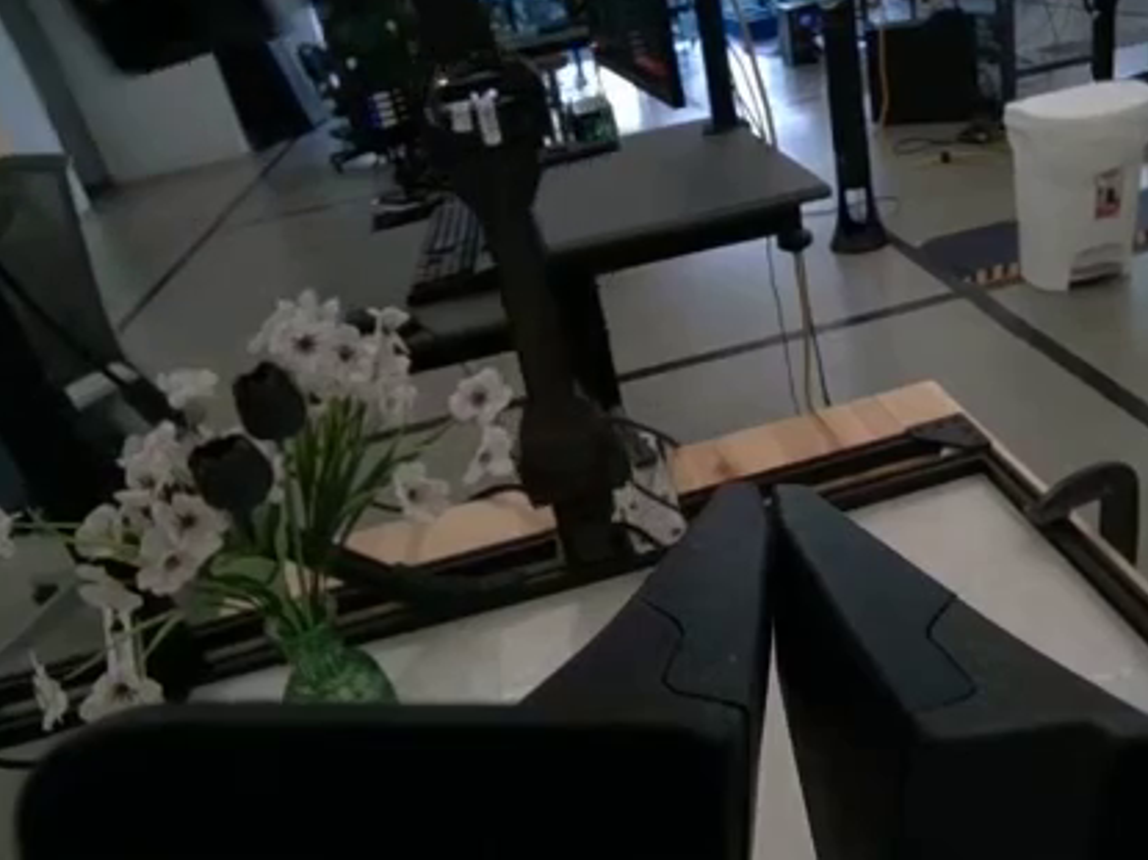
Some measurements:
**Question:** In the displayed image, does the dark bud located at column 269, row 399 lie down or up relative to the green vase?
1: down 2: up
**Answer:** 2: up

**Question:** Is the dark bud less than 0.045 m wide from edge to edge?
1: Yes 2: No
**Answer:** 1: Yes

**Question:** To be centred horizontally in the shot, must the dark bud move to the right or to the left?
1: right 2: left
**Answer:** 1: right

**Question:** Which way sideways should the green vase move so that it sits halfway across the photo horizontally?
1: left 2: right
**Answer:** 2: right

